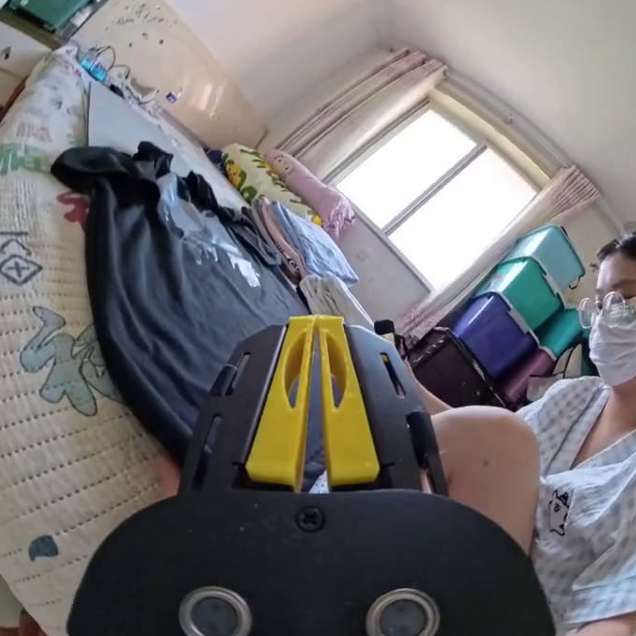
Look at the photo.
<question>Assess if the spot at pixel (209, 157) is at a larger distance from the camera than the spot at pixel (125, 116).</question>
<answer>yes</answer>
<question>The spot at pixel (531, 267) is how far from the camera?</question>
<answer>1.34 metres</answer>
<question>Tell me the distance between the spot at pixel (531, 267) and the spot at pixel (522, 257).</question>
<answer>0.16 metres</answer>
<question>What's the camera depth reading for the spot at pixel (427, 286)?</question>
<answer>2.20 metres</answer>
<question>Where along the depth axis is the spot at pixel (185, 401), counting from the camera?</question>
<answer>0.19 metres</answer>
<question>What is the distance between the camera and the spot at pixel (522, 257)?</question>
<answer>1.47 metres</answer>
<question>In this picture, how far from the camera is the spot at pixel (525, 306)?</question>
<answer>1.37 metres</answer>
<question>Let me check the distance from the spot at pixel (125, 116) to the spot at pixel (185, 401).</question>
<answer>1.19 metres</answer>
